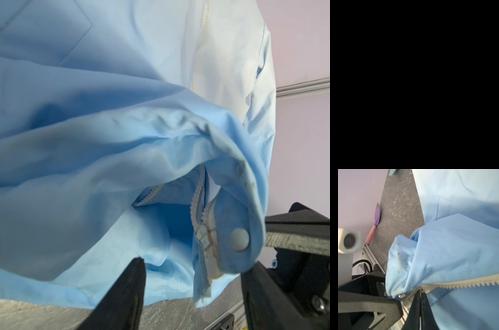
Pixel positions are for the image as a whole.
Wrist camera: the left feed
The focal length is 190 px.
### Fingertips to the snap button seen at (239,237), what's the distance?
3.1 centimetres

